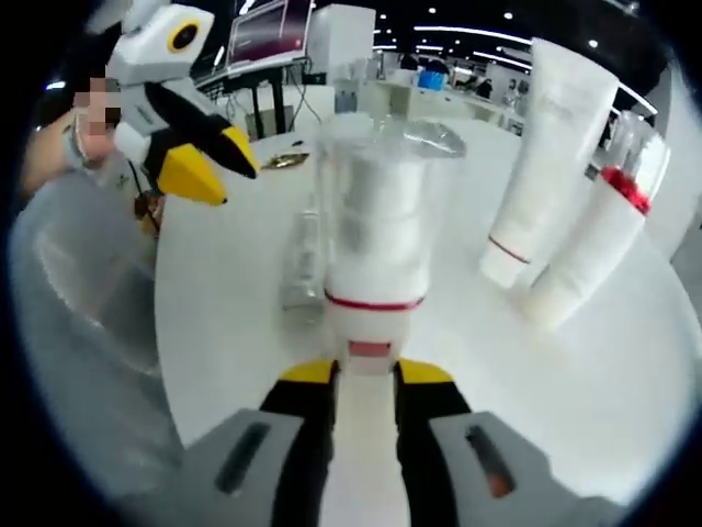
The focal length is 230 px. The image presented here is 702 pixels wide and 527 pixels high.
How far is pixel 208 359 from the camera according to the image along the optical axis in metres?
0.116

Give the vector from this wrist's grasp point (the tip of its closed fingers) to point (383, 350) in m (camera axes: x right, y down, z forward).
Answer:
(-0.003, -0.020, -0.044)

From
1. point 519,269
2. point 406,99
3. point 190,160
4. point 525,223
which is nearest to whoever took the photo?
point 190,160

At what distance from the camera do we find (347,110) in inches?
144.40

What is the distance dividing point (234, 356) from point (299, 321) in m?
0.052

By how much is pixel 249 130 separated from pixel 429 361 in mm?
1944

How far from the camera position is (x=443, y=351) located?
132 mm

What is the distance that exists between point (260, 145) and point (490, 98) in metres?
5.280

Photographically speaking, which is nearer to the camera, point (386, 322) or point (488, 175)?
point (386, 322)

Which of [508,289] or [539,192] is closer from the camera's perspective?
[539,192]

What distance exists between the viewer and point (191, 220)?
0.219 metres

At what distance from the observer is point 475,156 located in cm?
39.2

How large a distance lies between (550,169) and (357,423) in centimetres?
18.3

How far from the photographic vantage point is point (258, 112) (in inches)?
48.01

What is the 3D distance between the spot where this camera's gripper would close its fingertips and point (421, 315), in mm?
41

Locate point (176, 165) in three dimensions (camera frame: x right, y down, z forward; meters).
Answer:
(-0.107, -0.053, 0.091)

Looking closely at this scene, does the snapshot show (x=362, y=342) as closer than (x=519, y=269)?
Yes

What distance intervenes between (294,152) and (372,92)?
141.95 inches

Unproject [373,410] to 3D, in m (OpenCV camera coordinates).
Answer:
(0.006, 0.084, 0.107)

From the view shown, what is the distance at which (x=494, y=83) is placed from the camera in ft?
10.525

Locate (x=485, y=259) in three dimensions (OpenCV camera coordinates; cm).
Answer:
(10.0, 0.2, 16.9)

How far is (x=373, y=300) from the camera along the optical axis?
65 millimetres

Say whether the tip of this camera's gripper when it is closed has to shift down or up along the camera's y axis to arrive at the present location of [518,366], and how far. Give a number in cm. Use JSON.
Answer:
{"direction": "down", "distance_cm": 2.1}

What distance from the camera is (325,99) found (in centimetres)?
170.2

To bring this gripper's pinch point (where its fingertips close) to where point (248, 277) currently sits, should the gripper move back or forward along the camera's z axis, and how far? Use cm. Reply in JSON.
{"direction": "forward", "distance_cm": 4.0}

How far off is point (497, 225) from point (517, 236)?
19 millimetres

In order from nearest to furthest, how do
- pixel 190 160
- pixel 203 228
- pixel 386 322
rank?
pixel 386 322 < pixel 190 160 < pixel 203 228
